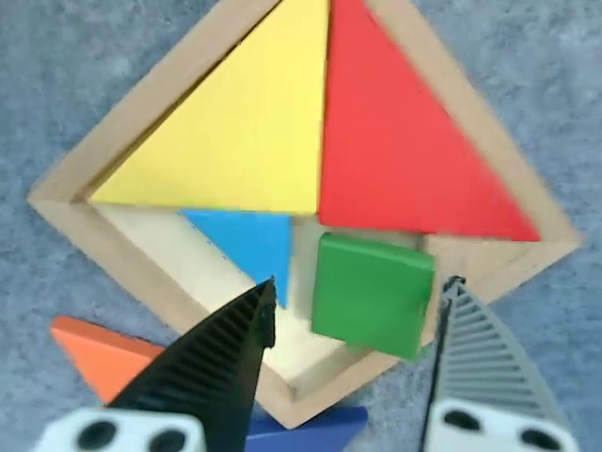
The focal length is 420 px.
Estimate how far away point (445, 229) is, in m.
0.128
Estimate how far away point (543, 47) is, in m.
0.120
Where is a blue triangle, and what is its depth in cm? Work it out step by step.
Location: (250, 241)
Endpoints: (232, 260), (274, 214)
Span in pixels = √((274 - 232)² + (260 - 214)²) = 62 px
True span ≈ 2.0 cm
Depth = focal length · true span / span in pixels = 420 · 2.0 / 62 = 13.5 cm
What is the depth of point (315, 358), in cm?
15.4
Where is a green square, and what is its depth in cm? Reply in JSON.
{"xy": [372, 294], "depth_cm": 13.1}
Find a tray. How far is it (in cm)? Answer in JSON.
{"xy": [71, 212], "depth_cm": 13.1}
